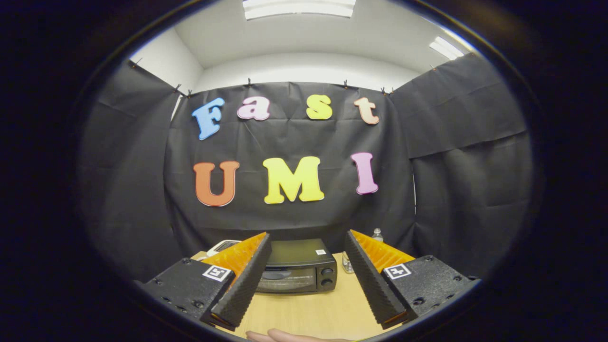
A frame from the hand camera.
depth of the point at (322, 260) 0.394 metres
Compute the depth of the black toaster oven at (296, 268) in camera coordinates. 0.362 metres
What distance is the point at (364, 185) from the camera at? 0.931 metres
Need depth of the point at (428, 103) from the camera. 0.804 metres
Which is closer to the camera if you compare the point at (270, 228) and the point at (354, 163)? the point at (270, 228)
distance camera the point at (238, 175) 0.848 metres
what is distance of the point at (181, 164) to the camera 0.781 metres
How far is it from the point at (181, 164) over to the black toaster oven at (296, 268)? 0.990 metres
